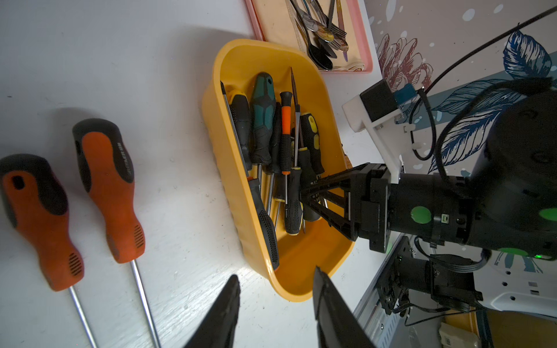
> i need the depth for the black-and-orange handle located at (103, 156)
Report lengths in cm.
13.4 centimeters.
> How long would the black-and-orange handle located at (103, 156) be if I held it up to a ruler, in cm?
9.9 centimeters.
